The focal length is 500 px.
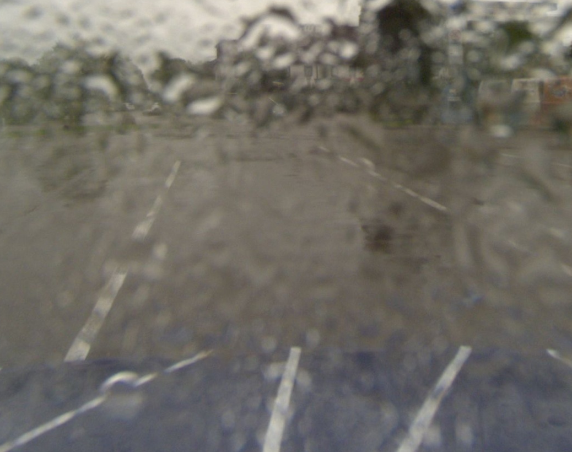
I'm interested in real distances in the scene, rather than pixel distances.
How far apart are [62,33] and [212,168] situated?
2150cm

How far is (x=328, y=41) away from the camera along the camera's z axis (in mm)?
67492

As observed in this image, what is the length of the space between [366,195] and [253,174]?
9.50 ft

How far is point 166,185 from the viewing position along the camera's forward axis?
944 cm

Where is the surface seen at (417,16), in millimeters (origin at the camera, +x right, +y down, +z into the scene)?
(5894, -9134, 20681)

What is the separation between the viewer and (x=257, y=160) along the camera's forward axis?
12.2 metres

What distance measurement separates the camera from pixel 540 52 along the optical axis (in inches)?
1210

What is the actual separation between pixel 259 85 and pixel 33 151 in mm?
36887

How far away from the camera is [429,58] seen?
21.8 meters

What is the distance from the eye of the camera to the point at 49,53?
27357 mm

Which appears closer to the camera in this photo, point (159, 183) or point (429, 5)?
point (159, 183)

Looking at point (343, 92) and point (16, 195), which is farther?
point (343, 92)

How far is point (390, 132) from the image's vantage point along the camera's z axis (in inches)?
767

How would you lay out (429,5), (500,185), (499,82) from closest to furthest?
(500,185), (499,82), (429,5)

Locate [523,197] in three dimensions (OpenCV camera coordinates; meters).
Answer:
(3.54, -0.44, 7.55)

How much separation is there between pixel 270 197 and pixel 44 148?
1096 cm

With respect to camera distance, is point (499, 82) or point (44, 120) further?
point (44, 120)

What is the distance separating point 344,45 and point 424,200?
64529 millimetres

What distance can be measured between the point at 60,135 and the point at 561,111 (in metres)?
19.8

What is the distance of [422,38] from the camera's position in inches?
806

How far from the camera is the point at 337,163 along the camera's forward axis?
1153 centimetres

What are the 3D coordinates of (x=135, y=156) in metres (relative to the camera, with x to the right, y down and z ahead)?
(-4.13, -1.89, 13.78)

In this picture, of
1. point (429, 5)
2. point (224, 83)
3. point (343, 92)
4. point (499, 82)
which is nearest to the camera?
point (499, 82)
